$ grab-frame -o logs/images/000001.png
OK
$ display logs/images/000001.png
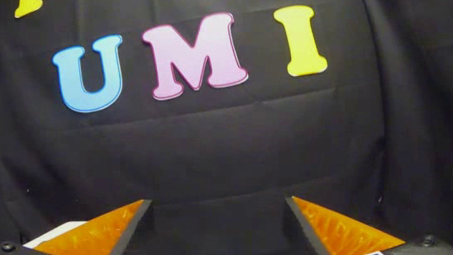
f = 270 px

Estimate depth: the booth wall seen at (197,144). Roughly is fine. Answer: 91 cm
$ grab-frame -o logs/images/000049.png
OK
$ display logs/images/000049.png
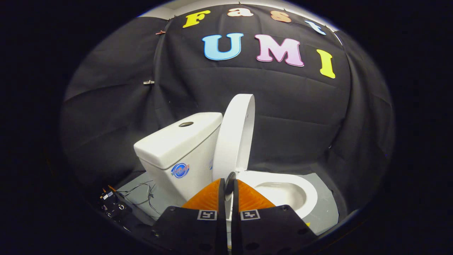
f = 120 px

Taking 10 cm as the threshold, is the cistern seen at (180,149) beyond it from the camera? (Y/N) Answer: Y
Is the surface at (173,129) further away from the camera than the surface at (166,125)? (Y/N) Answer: N
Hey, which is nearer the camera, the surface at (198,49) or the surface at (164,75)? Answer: the surface at (198,49)
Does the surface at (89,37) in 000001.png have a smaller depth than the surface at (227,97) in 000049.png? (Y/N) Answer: N
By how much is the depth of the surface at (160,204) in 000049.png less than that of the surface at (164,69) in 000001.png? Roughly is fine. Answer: 43 cm
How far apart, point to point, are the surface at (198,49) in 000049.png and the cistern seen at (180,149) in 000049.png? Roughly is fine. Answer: 90 cm
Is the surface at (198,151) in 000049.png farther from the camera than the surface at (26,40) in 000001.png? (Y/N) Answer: N
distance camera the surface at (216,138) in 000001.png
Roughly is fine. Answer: 91 cm
